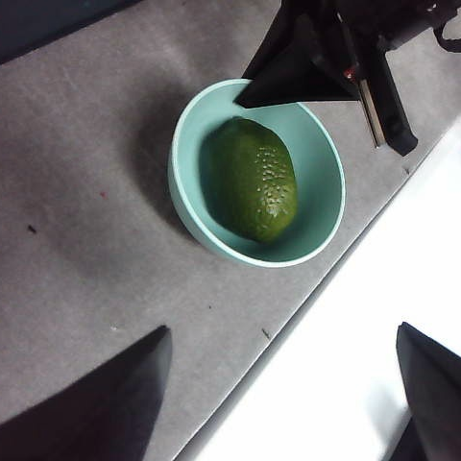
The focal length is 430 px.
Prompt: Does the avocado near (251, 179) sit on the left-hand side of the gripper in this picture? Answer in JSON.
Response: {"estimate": true}

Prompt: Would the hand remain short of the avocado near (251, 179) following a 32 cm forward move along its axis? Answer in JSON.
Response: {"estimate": false}

